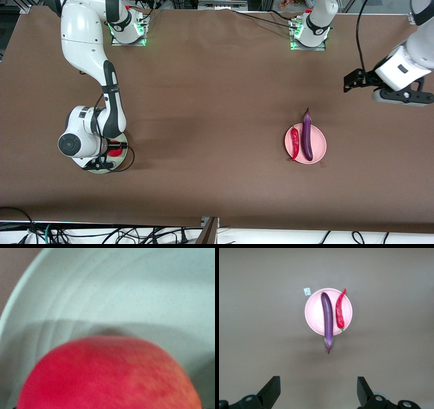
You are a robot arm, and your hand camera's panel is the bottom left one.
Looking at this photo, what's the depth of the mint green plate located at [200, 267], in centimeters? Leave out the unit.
14.6
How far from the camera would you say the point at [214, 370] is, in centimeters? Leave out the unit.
16.9
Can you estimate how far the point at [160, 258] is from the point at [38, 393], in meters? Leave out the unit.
0.083
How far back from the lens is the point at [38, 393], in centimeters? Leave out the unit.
12.1
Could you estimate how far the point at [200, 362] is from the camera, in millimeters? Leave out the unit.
167
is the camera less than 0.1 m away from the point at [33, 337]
no
